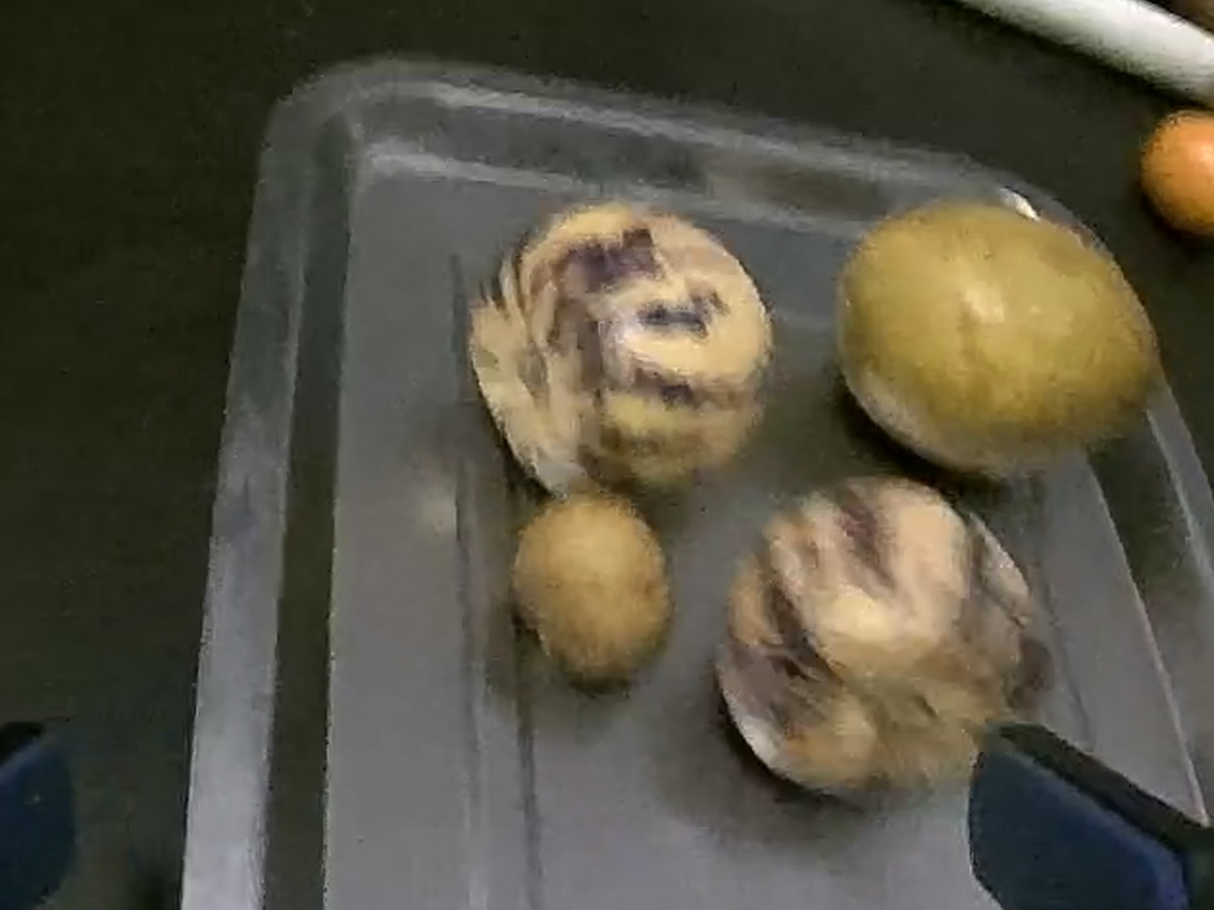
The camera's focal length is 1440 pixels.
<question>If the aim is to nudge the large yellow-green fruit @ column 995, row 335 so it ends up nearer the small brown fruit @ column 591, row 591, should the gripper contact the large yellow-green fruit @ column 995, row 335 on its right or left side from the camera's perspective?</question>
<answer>Right.</answer>
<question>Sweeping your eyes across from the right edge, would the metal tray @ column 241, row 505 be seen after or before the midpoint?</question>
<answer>After.</answer>
